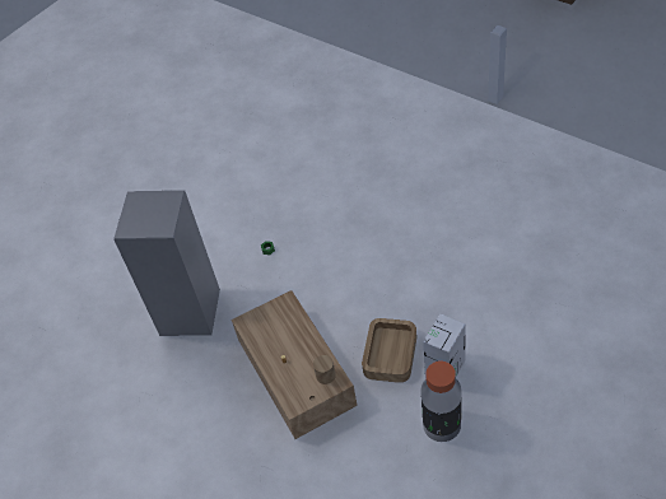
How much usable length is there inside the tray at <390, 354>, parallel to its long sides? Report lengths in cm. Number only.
6
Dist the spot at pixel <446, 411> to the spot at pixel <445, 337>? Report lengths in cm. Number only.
8
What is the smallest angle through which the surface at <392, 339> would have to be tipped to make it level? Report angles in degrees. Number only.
0
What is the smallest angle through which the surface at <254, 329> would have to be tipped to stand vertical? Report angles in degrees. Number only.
90
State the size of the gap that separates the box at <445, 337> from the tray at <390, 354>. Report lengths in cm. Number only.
2
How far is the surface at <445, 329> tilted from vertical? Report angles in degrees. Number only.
90
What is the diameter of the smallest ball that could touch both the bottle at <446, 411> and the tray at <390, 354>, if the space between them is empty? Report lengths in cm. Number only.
5
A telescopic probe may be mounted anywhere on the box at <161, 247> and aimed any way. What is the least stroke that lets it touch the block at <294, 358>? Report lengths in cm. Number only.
3
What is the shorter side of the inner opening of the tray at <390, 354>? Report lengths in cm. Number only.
4
